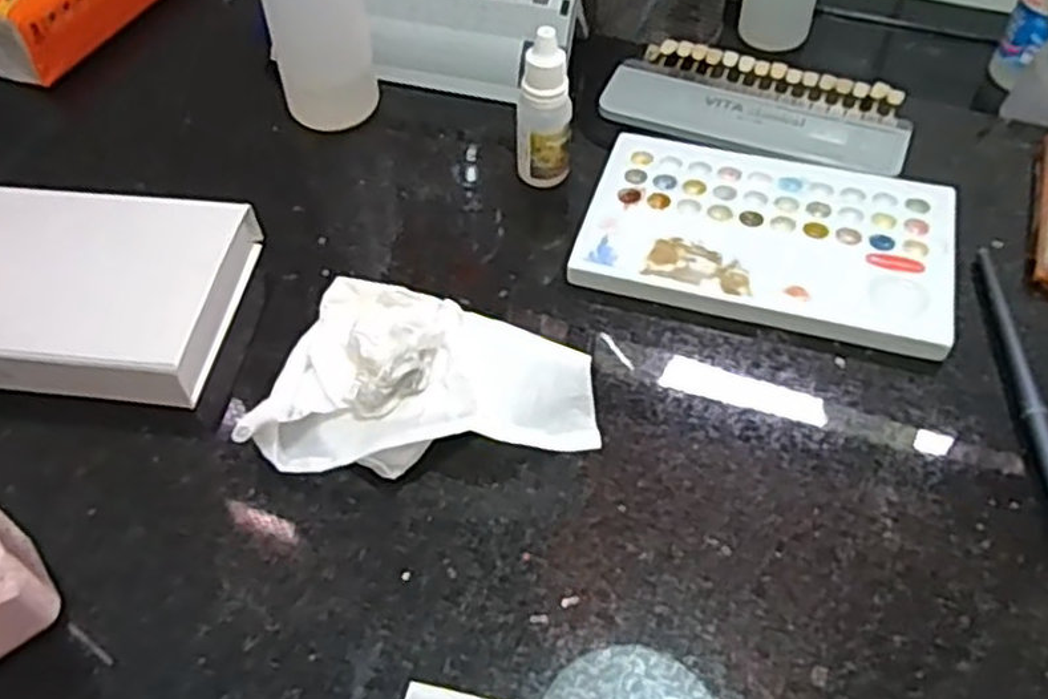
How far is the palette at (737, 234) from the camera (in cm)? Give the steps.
Endpoints: (589, 201), (955, 279)
True size ~ 16.4 cm
Apparent size = sqrt((955 - 589)**2 + (279 - 201)**2) = 374 px
Focal length ~ 890 px
Distance = focal length * true size / apparent size = 890 * 16.4 / 374 = 39.0 cm
